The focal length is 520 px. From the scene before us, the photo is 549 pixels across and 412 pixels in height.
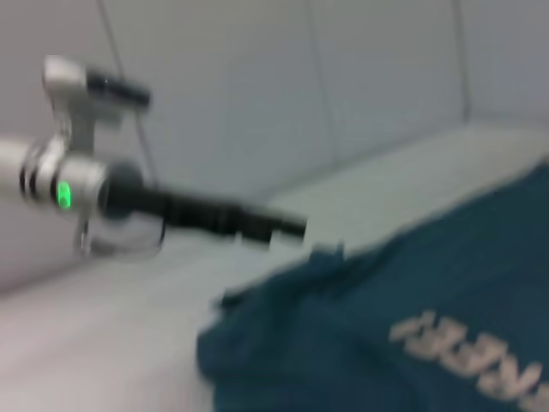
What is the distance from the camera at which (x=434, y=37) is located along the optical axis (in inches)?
44.67

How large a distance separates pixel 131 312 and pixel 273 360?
0.241 m

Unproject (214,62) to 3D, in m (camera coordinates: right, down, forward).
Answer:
(-0.113, -0.253, 0.910)

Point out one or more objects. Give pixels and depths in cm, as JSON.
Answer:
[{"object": "shirt", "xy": [412, 342], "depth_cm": 48.4}]

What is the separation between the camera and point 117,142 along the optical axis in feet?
2.816

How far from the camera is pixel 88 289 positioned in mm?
750

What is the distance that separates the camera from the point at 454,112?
4.022 feet

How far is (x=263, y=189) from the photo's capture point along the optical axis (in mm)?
1014

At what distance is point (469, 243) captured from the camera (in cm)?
64.2

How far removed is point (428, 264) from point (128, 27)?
0.584 meters

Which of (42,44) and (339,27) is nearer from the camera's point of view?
(42,44)

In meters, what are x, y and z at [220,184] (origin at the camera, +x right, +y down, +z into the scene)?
(-0.111, -0.042, 0.964)

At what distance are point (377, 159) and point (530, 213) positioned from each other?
1.377 feet

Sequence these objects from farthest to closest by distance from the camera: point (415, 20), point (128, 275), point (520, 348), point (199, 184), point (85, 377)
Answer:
point (415, 20) > point (199, 184) > point (128, 275) > point (85, 377) > point (520, 348)

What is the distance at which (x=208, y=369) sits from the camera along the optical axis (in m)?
0.497

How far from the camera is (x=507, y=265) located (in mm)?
575

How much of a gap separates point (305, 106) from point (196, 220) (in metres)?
0.621

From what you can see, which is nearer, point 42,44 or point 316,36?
point 42,44
